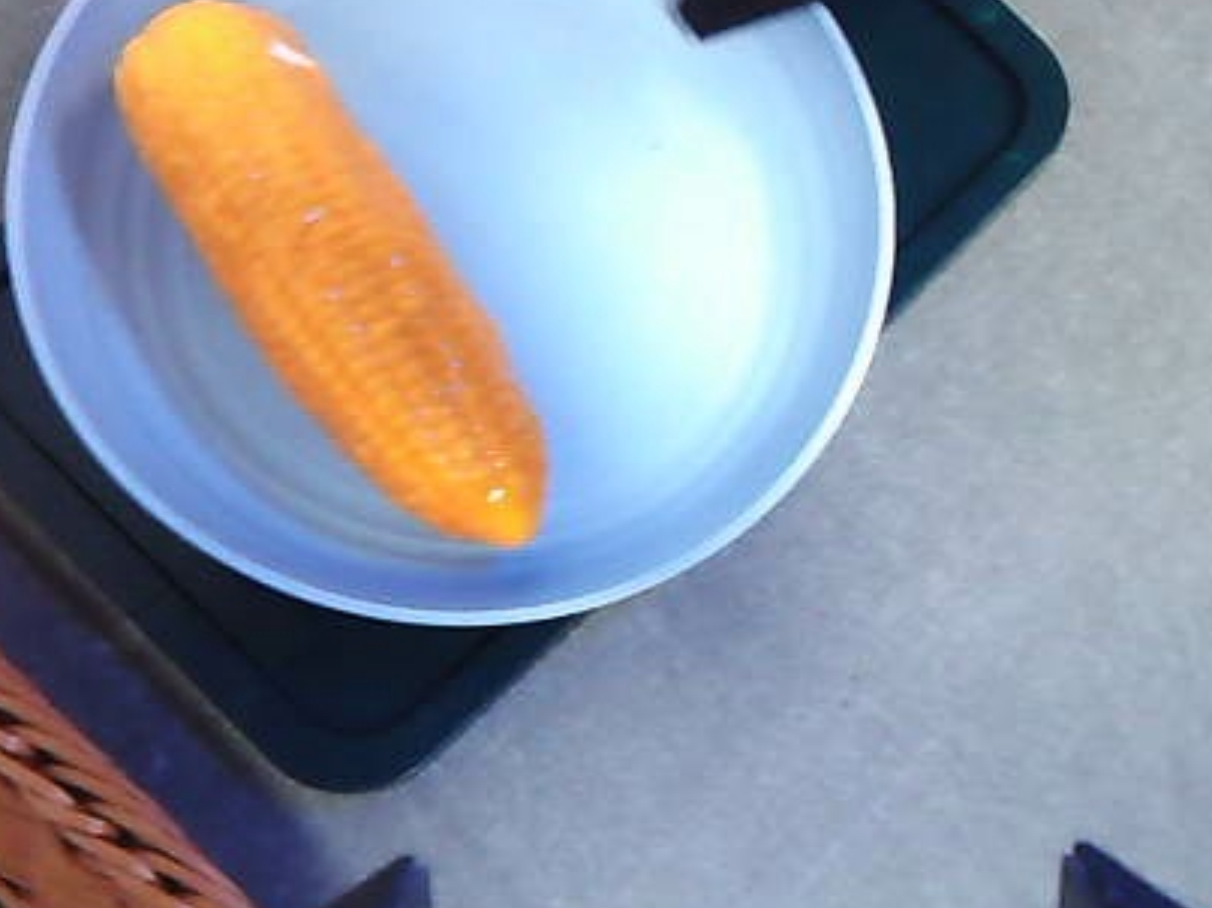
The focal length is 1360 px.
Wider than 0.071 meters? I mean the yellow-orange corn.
No
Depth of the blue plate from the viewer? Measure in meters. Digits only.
0.359
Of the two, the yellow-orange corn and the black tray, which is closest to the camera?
yellow-orange corn
